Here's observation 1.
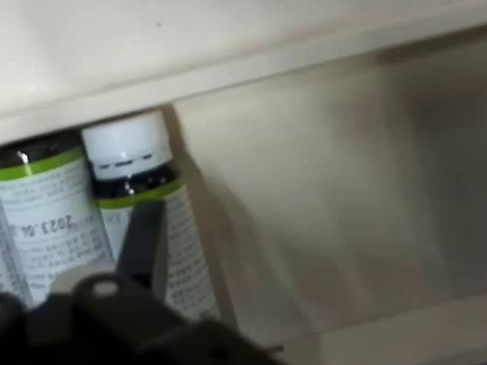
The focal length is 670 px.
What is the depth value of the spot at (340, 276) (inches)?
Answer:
~8.1 in.
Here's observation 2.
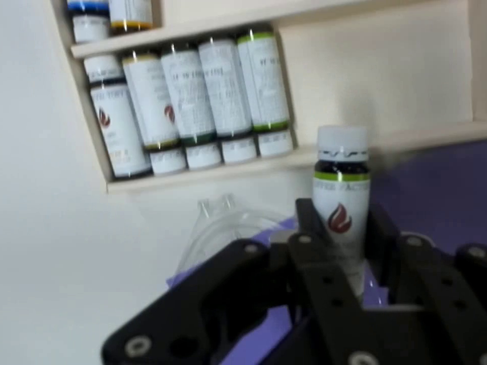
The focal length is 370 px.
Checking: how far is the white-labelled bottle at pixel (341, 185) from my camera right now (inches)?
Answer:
~6.0 in.
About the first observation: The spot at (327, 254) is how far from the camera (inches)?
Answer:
~8.0 in.
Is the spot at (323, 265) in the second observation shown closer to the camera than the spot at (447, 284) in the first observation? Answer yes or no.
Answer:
Yes.
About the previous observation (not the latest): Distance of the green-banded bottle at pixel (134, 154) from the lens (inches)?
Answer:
~6.8 in.
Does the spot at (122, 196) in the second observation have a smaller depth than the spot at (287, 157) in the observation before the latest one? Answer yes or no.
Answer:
No.
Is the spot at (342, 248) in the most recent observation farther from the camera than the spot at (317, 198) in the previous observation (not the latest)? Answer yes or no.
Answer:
No.
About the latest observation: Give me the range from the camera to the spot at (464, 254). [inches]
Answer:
~4.6 in.
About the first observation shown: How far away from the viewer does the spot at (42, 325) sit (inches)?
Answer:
~4.5 in.
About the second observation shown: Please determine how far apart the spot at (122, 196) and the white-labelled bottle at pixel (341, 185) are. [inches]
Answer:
~7.1 in.
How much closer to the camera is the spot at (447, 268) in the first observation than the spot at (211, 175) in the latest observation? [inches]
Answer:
1.6 in.
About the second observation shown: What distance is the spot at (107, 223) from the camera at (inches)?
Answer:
~11.2 in.
